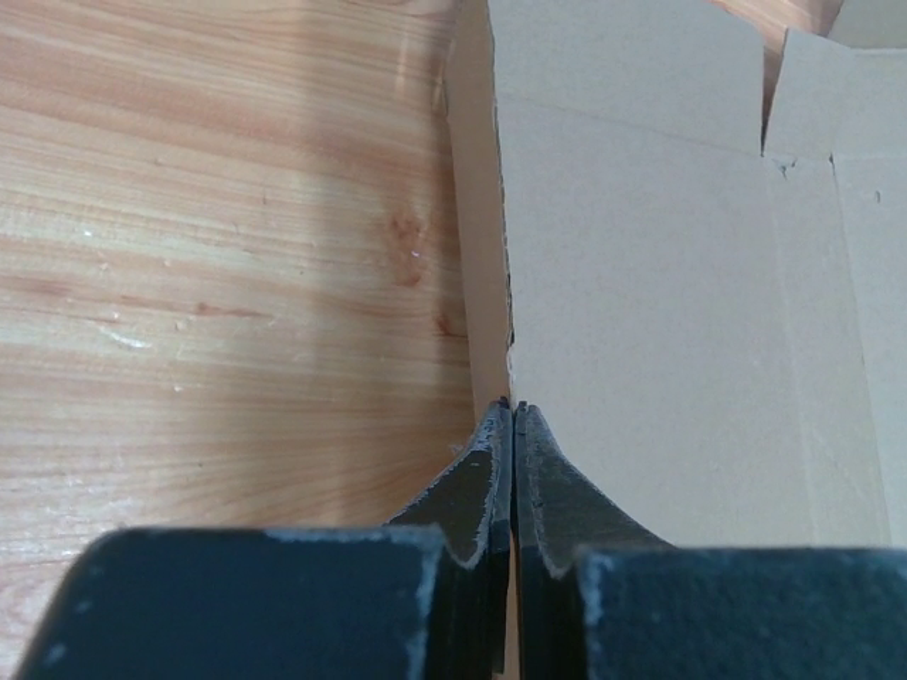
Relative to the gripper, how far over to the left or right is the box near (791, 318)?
Something like 12.6 centimetres right.
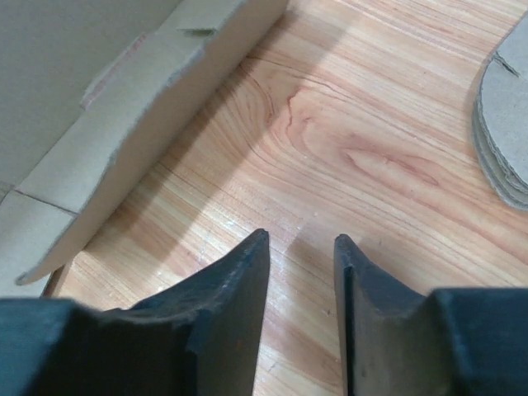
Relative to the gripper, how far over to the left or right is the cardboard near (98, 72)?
Something like 11.9 centimetres left.
